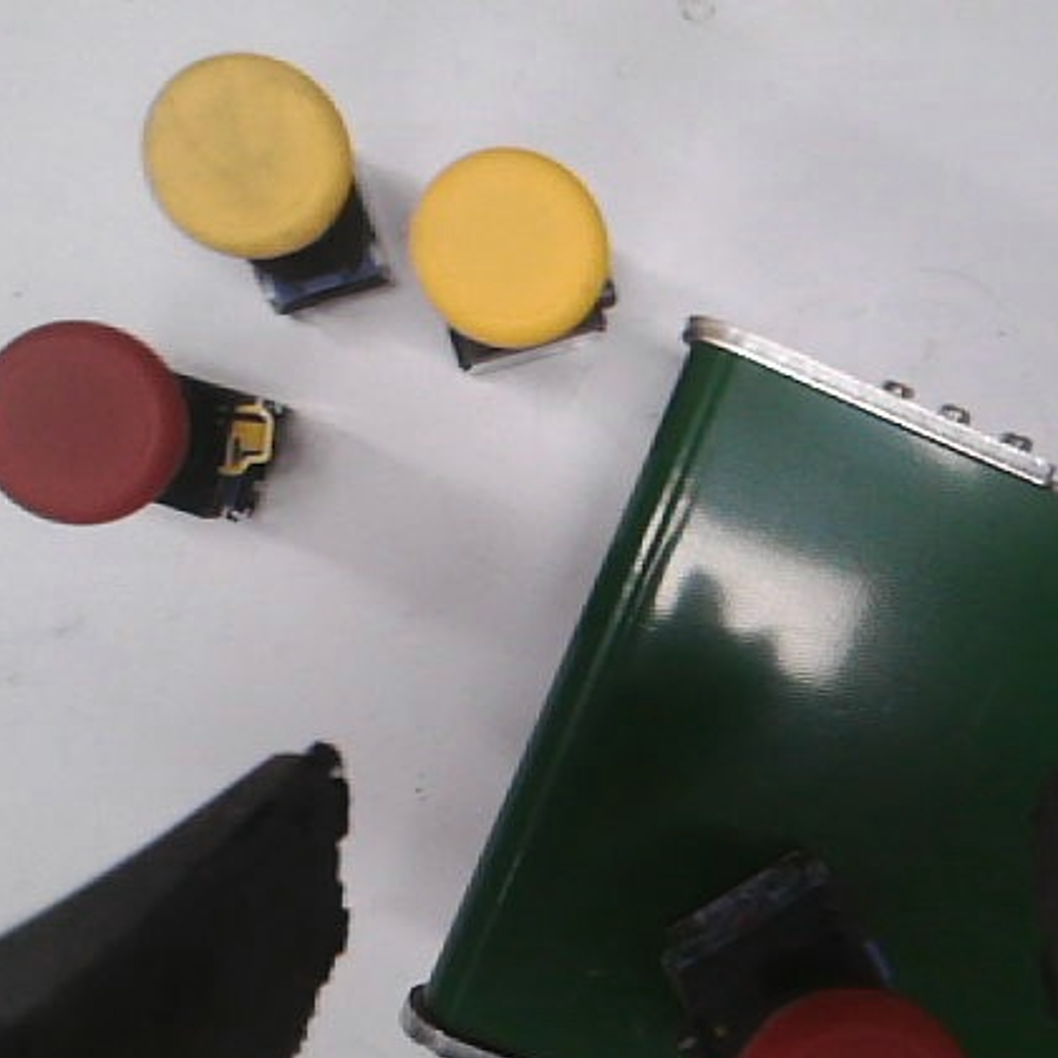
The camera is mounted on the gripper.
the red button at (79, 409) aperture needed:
38mm
